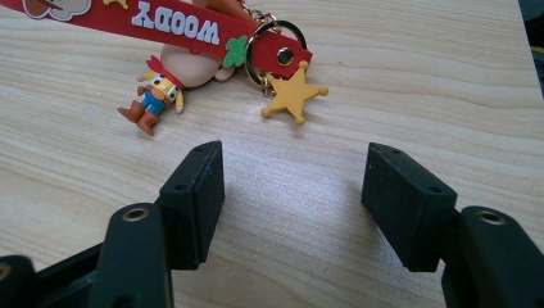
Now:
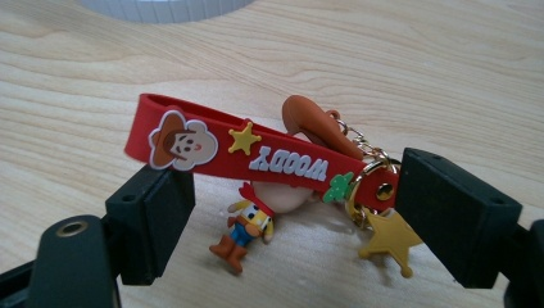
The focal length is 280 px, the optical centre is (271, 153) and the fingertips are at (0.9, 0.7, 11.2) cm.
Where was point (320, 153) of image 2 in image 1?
[206, 14]
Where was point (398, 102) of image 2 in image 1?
[318, 5]
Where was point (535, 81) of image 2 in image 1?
out of view
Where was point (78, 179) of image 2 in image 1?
[13, 79]
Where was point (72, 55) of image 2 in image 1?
out of view
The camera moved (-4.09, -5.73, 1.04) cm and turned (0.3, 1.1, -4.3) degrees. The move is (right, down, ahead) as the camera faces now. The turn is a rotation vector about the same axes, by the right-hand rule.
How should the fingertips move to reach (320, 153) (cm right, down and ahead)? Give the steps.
Match in image 1: (206, 14)
Lens distortion: small
Corrected for the turn = (206, 14) rotated by (-0.3, -1.1, 4.3) degrees = (211, 11)
Parallax in y = 11 - 153 = -142 px
Pixels from centre = 11 - 153 = -142 px
Depth = (focal length · move down - pixels from centre · move ahead) / parallax = (280 · (-5.73) - (-142) · 1.04) / (-142) = (-1604.4 - (-147.68)) / (-142) = -1456.72 / (-142) = 10.3 cm
Right of the camera = (x - centre x) · depth / focal length = (320 - 271) · 10.3 / 280 = 1.8 cm
Down from the camera = (y - centre y) · depth / focal length = (153 - 153) · 10.3 / 280 = 0.0 cm
Offset = (right, down, depth) - fingertips = (1.8, 0.0, 10.3) - (0.9, 0.7, 11.2) = (0.9, -0.7, -0.9) cm
Would closing now pinch that exact spot? yes
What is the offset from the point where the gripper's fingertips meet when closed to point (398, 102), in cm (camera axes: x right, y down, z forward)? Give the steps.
Match in image 1: (318, 5)
Lens distortion: small
Corrected for the turn = (318, 5) rotated by (-0.3, -1.1, 4.3) degrees = (323, 11)
Parallax in y = 11 - 102 = -91 px
Pixels from centre = 11 - 153 = -142 px
Depth = (focal length · move down - pixels from centre · move ahead) / parallax = (280 · (-5.73) - (-142) · 1.04) / (-91) = (-1604.4 - (-147.68)) / (-91) = -1456.72 / (-91) = 16.0 cm
Right of the camera = (x - centre x) · depth / focal length = (398 - 271) · 16.0 / 280 = 7.3 cm
Down from the camera = (y - centre y) · depth / focal length = (102 - 153) · 16.0 / 280 = -2.9 cm
Offset = (right, down, depth) - fingertips = (7.3, -2.9, 16.0) - (0.9, 0.7, 11.2) = (6.4, -3.6, 4.8) cm
Would closing now pinch that exact spot? no
